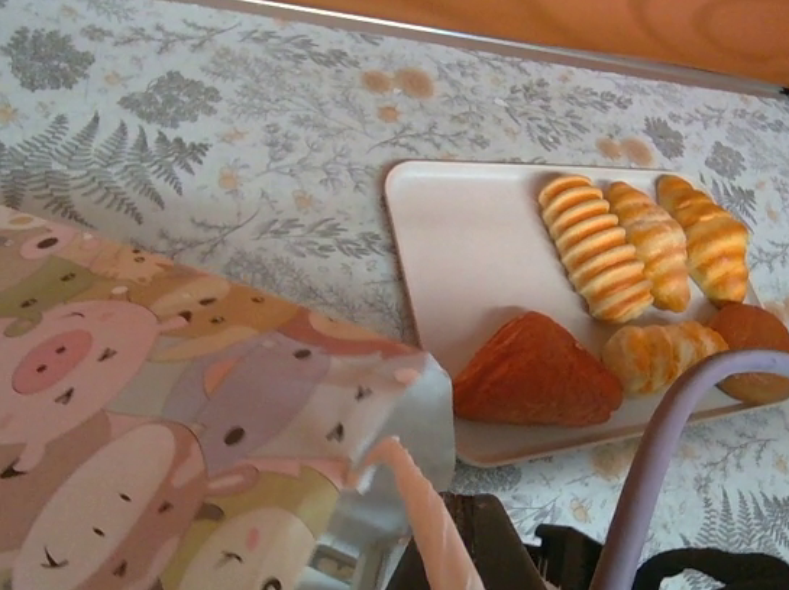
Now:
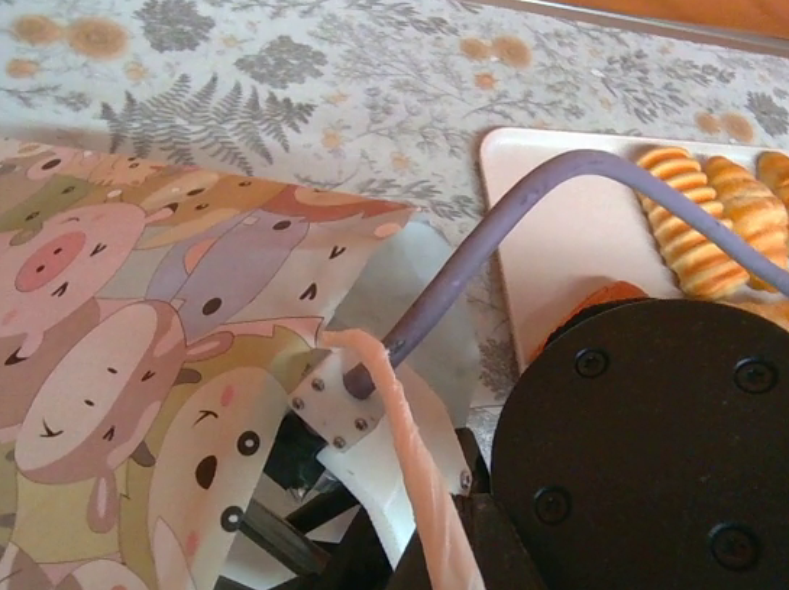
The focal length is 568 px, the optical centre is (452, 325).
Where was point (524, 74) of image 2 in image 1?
[428, 105]
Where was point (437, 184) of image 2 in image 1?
[343, 221]
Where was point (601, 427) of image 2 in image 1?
moved
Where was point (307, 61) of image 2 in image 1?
[199, 98]
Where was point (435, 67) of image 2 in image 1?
[336, 101]
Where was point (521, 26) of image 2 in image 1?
[424, 57]
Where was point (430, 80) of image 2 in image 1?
[332, 114]
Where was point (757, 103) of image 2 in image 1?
[654, 127]
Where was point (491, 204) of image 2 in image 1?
[399, 240]
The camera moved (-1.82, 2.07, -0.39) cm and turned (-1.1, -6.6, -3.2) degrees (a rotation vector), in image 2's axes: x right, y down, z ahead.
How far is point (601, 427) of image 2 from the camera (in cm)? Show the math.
Match in image 1: it moved, so can't triangulate
Depth by eye ≈ 9.5 cm
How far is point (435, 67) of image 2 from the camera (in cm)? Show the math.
Match in image 1: (336, 101)
Lens distortion: small
Without the rotation = (336, 101) rotated by (1.1, 6.6, 3.2) degrees = (415, 88)
Parallax in y = 88 - 67 = 21 px
Pixels from centre = 88 - 325 = -237 px
Depth = (focal length · move down - pixels from centre · move ahead) / parallax = (568 · 2.07 - (-237) · (-0.39)) / 21 = (1175.76 - 92.43) / 21 = 1083.33 / 21 = 51.6 cm
